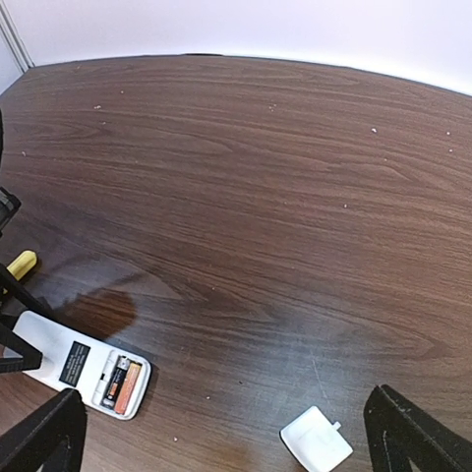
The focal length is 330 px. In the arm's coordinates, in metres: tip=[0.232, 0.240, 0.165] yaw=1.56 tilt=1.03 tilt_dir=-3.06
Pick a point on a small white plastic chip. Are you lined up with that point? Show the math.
Small white plastic chip: pixel (317, 440)
Spot straight below the gripper: (257, 427)
Error right in the picture: about 0.043 m
Error up in the picture: about -0.013 m
Picture right, in the arm's axes = (cos(yaw), sin(yaw)) = (cos(1.56), sin(1.56)) = (0.011, 1.000)
Picture up, in the arm's axes = (-sin(yaw), cos(yaw)) = (-1.000, 0.011)
Move = error right * picture right + error up * picture up = 0.043 * (0.011, 1.000) + (-0.013) * (-1.000, 0.011) = (0.013, 0.043) m
Goal = tip + move = (0.232, 0.240) + (0.013, 0.043) = (0.245, 0.283) m
Distance to move = sqrt(0.013^2 + 0.043^2) = 0.045 m
Lined up (within 0.02 m)? 0.045 >= 0.02, so no
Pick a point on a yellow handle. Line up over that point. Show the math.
Yellow handle: pixel (22, 261)
Spot straight below the gripper: (257, 427)
Error right in the picture: about -0.240 m
Error up in the picture: about 0.151 m
Picture right, in the arm's axes = (cos(yaw), sin(yaw)) = (cos(1.56), sin(1.56)) = (0.011, 1.000)
Picture up, in the arm's axes = (-sin(yaw), cos(yaw)) = (-1.000, 0.011)
Move = error right * picture right + error up * picture up = -0.240 * (0.011, 1.000) + 0.151 * (-1.000, 0.011) = (-0.154, -0.238) m
Goal = tip + move = (0.232, 0.240) + (-0.154, -0.238) = (0.078, 0.002) m
Distance to move = sqrt((-0.154)^2 + (-0.238)^2) = 0.283 m
Lined up already (within 0.02 m)? 0.283 >= 0.02, so no
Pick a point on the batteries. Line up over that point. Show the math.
Batteries: pixel (122, 383)
Spot straight below the gripper: (257, 427)
Error right in the picture: about -0.103 m
Error up in the picture: about 0.034 m
Picture right, in the arm's axes = (cos(yaw), sin(yaw)) = (cos(1.56), sin(1.56)) = (0.011, 1.000)
Picture up, in the arm's axes = (-sin(yaw), cos(yaw)) = (-1.000, 0.011)
Move = error right * picture right + error up * picture up = -0.103 * (0.011, 1.000) + 0.034 * (-1.000, 0.011) = (-0.035, -0.103) m
Goal = tip + move = (0.232, 0.240) + (-0.035, -0.103) = (0.197, 0.137) m
Distance to move = sqrt((-0.035)^2 + (-0.103)^2) = 0.109 m
Lined up already (within 0.02 m)? 0.109 >= 0.02, so no
